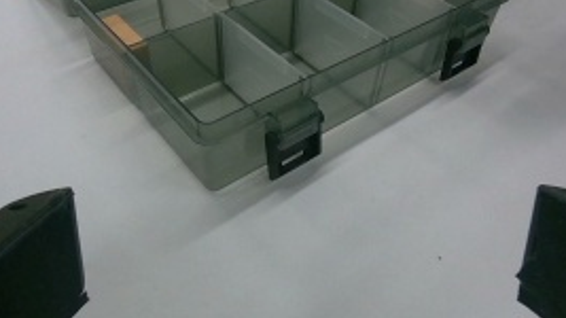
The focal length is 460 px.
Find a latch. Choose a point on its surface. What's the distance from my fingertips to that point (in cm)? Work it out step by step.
Where the fingertips would meet: at (306, 196), depth ≈ 11.2 cm
Latch: at (293, 124), depth ≈ 18.5 cm
Forward = object depth − fingertip depth = 18.5 − 11.2 = 7.3 cm
Right of the fingertips ≈ 0.2 cm
Down from the fingertips ≈ -2.5 cm
Straight-line distance = √(forward² + right² + down²) = √(7.3² + 0.2² + (-2.5)²) = 7.7 cm
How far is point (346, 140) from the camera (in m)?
0.222
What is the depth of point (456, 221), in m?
0.192
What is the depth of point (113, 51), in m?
0.206
